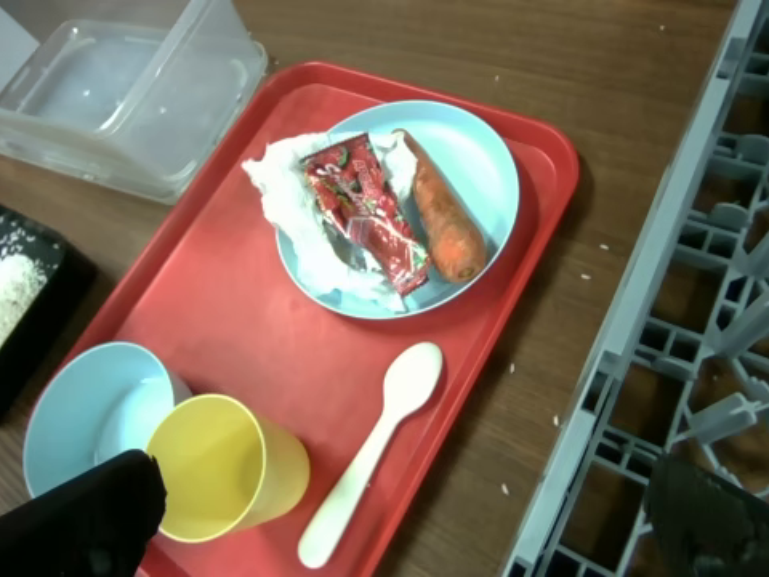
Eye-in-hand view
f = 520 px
### What is the separation between the fingertips and the tissue at pixel (276, 173)? Measure in inches. Round it. Digits only.
13

### Work out how far the gripper fingertips are from the red wrapper at pixel (367, 209). Measure in inches. Round it. Digits only.
12

